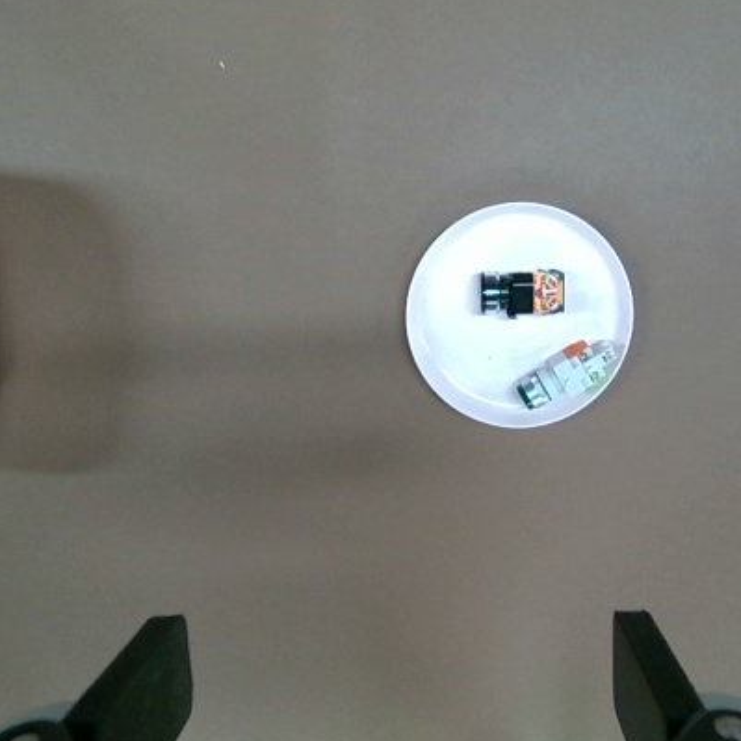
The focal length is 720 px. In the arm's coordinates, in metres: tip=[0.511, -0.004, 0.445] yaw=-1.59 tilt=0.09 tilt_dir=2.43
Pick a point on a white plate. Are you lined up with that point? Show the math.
White plate: at (470, 353)
Going straight down, the gripper lands at: (459, 339)
Gap right in the picture ≈ 0.009 m
Gap up in the picture ≈ -0.012 m
Picture right, in the arm's axes = (cos(yaw), sin(yaw)) = (cos(-1.59), sin(-1.59)) = (-0.019, -1.000)
Picture up, in the arm's axes = (-sin(yaw), cos(yaw)) = (1.000, -0.019)
Move = gap right × picture right + gap up × picture up = 0.009 × (-0.019, -1.000) + (-0.012) × (1.000, -0.019) = (-0.012, -0.009) m
Target = tip + move = (0.511, -0.004) + (-0.012, -0.009) = (0.499, -0.013) m
Length of the move = √((-0.012)² + (-0.009)²) = 0.015 m
Lined up (within 0.02 m)? 0.015 < 0.02, so yes
